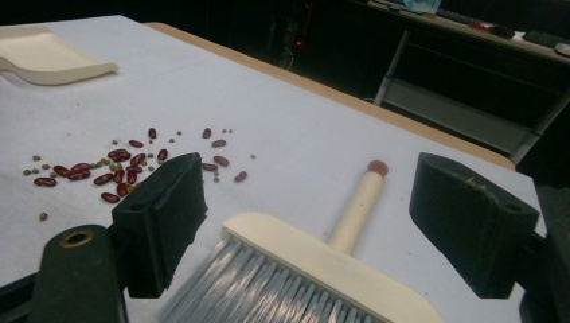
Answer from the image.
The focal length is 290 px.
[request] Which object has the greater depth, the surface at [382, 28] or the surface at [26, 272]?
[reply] The surface at [382, 28]
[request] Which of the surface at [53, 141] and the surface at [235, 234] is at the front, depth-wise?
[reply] The surface at [235, 234]
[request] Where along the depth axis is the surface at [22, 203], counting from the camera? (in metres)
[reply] ~0.22 m
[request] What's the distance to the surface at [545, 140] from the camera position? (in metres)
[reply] ~1.40 m
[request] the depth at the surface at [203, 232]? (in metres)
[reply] ~0.23 m
